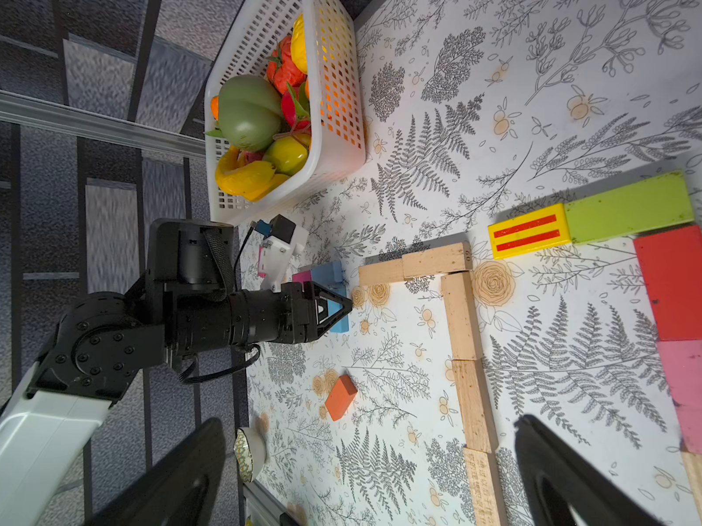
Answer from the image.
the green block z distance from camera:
7 inches.
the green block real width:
1 inch.
